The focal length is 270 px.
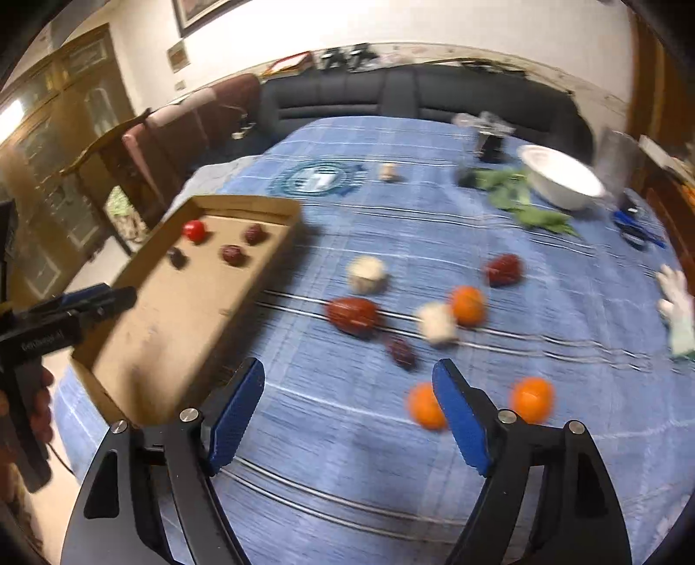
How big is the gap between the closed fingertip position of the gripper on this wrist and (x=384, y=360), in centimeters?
7.9

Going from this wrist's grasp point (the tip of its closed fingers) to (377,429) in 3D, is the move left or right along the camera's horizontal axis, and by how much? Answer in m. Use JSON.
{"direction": "right", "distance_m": 0.021}

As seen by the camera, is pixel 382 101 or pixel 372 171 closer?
pixel 372 171

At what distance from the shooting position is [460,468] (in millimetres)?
139

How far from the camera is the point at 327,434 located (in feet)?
0.55

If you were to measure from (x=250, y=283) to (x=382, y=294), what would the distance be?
11.6cm

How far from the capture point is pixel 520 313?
203mm

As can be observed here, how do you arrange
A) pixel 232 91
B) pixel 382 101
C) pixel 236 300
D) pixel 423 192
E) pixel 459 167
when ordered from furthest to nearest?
pixel 232 91 > pixel 382 101 > pixel 459 167 > pixel 423 192 > pixel 236 300

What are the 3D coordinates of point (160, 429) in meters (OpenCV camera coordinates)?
(-0.060, 0.045, 0.063)

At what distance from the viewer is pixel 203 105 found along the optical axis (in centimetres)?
108.4

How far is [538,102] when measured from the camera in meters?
0.72

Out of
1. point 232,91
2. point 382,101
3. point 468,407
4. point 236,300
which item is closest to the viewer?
point 468,407

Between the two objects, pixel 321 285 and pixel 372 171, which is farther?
pixel 372 171

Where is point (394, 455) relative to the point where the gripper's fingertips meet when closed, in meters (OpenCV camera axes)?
(0.032, 0.075, 0.024)

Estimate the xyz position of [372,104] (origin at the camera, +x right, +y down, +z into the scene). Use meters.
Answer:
(0.129, -0.895, 1.058)

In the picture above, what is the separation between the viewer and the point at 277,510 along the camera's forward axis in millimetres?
133

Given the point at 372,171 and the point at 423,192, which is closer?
the point at 423,192

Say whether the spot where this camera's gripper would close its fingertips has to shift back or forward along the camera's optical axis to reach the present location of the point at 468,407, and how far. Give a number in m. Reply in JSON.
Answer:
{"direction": "back", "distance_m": 0.052}

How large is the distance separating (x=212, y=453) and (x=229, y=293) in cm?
21.7

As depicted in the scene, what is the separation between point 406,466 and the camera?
5.79 inches

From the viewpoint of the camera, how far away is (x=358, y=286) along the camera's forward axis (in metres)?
0.23

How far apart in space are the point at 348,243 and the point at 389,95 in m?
1.13

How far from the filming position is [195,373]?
0.557ft

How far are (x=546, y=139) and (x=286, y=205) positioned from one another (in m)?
1.22

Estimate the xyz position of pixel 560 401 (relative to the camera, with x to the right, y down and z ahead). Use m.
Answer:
(0.172, 0.089, 0.148)

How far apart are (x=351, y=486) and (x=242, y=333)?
0.516ft

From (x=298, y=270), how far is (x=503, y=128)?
2.977ft
